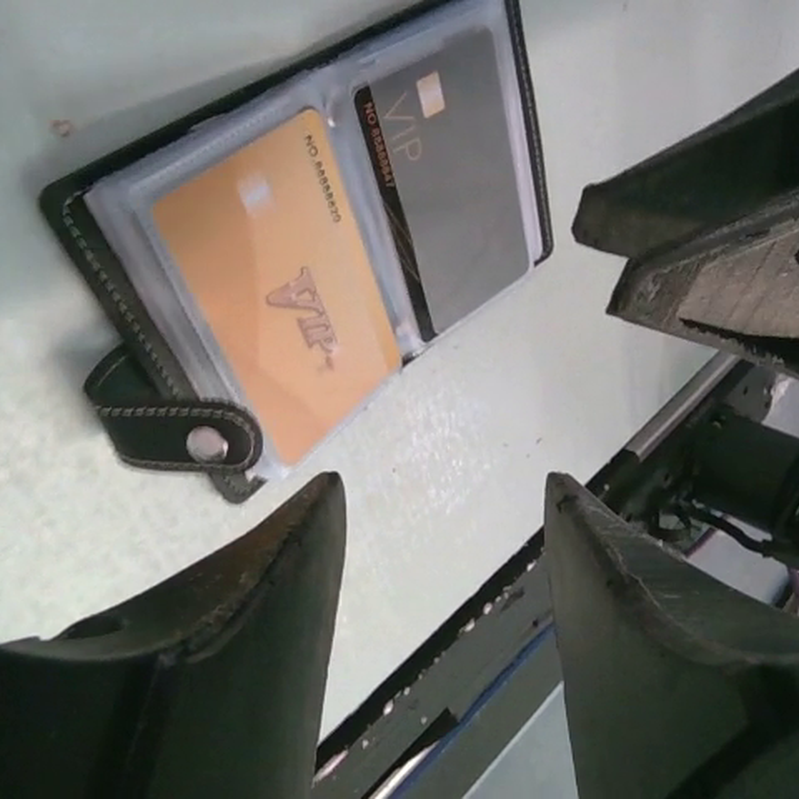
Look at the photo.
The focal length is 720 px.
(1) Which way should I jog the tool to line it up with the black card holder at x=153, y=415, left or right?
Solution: left
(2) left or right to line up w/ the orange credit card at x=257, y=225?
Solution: left
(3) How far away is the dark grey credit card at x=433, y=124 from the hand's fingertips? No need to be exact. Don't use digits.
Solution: twelve centimetres
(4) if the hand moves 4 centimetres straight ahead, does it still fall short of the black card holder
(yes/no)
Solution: no
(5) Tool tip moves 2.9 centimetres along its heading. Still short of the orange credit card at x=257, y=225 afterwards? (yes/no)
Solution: yes
